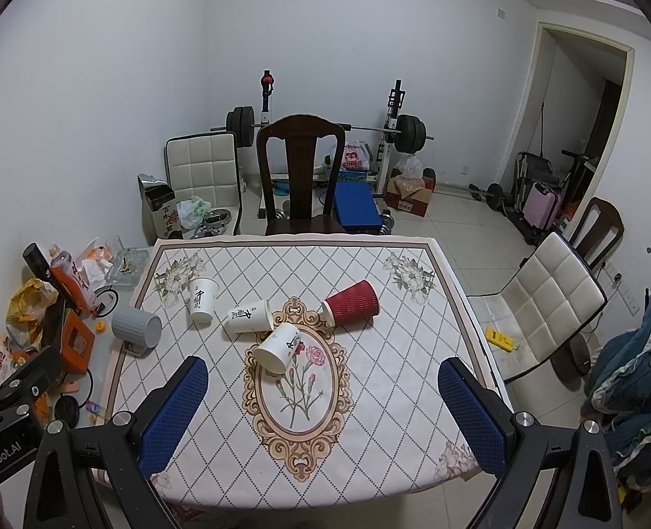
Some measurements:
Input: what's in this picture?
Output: Two gripper arms with blue pads reach over a dining table holding several cups, with chairs, a barbell rack and assorted clutter around the room.
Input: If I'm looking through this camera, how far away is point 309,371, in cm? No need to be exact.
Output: 54 cm
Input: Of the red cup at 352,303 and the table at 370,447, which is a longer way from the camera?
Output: the red cup
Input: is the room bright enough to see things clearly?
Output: yes, evenly lit
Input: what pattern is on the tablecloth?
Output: diamond lattice with floral motifs
